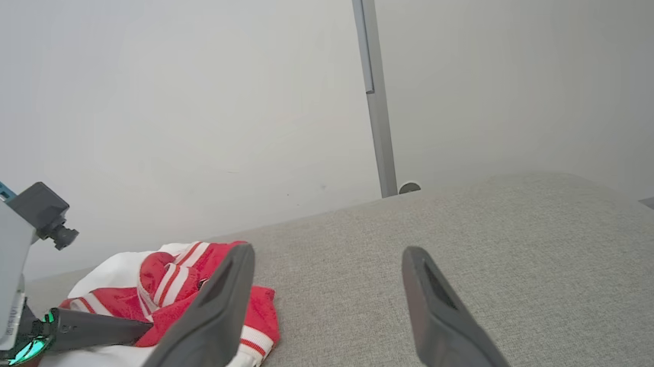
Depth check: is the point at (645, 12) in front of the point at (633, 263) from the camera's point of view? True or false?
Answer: False.
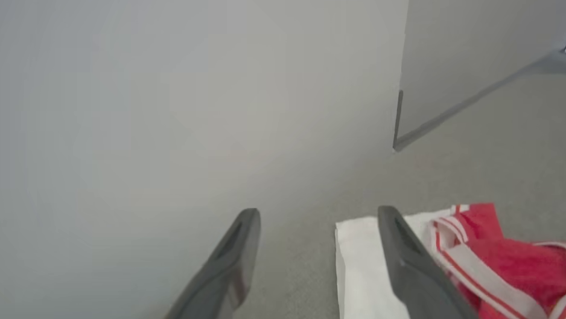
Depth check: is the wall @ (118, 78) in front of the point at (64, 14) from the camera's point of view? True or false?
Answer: False.
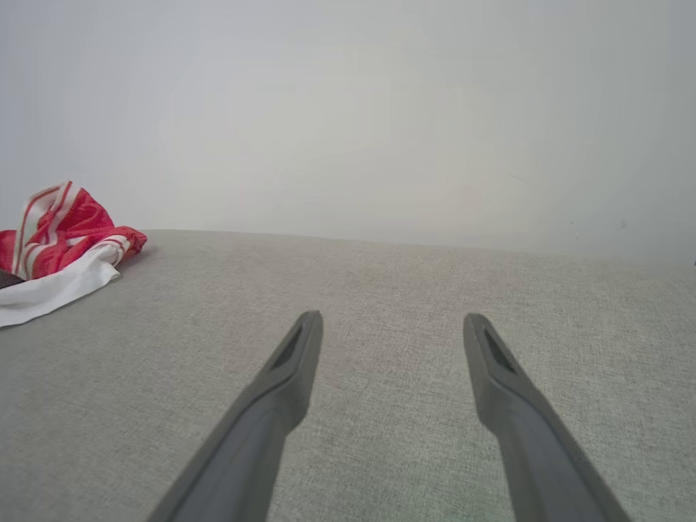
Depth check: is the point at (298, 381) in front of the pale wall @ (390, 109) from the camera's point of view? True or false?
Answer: True.
